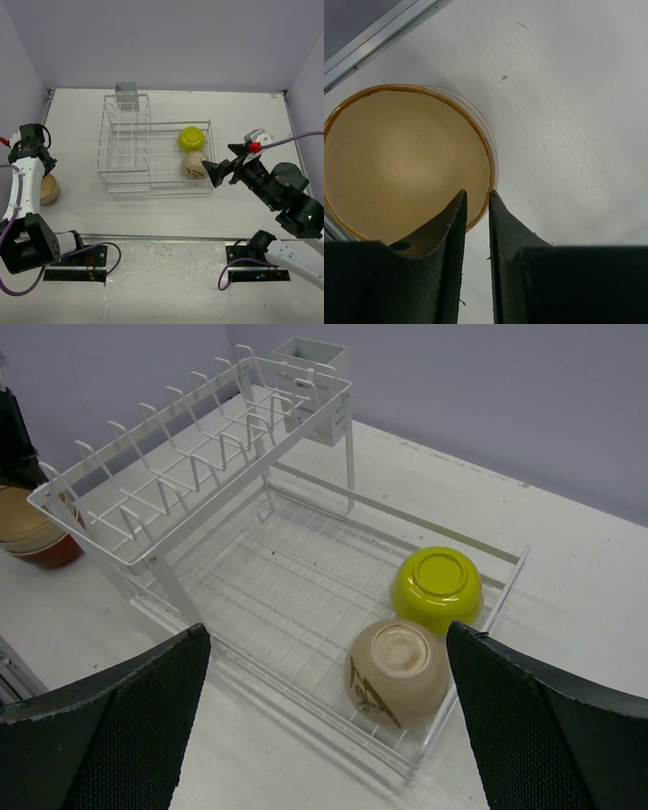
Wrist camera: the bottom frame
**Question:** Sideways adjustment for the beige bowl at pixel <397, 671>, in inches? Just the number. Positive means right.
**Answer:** 2.5

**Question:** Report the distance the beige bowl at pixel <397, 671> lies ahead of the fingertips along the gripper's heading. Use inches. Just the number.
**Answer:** 3.5

